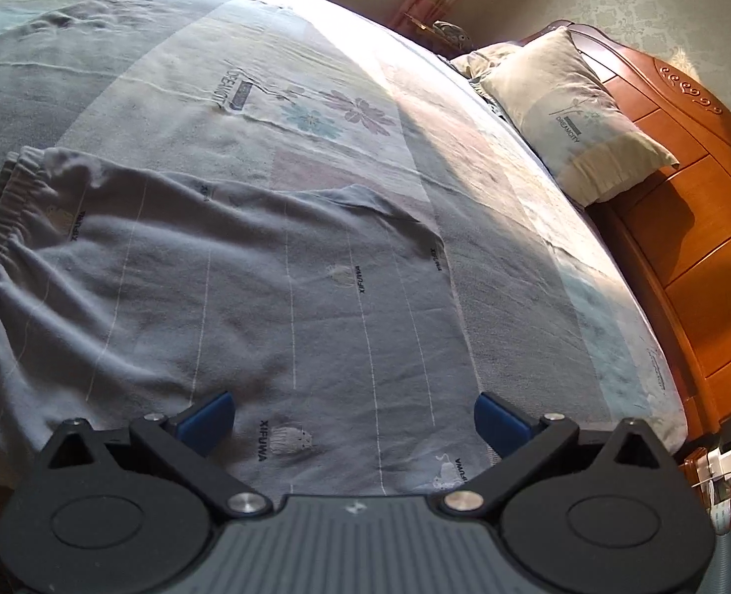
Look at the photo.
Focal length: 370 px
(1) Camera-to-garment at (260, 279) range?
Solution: 193mm.
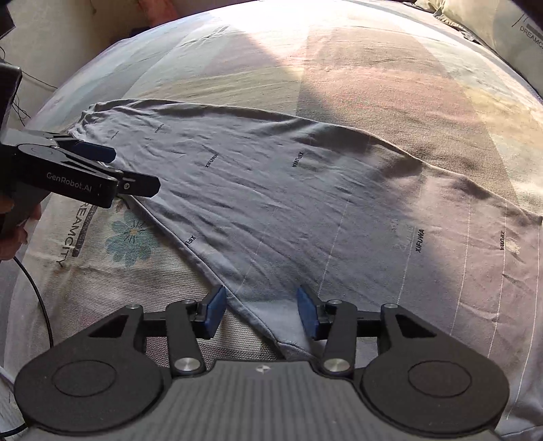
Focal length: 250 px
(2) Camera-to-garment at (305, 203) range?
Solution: 190mm.
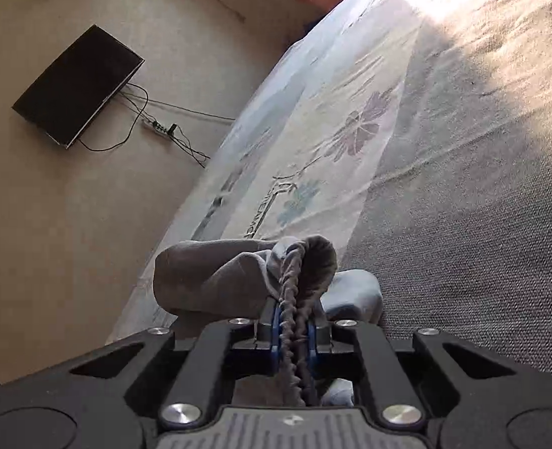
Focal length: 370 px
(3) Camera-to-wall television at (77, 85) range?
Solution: 1762mm.
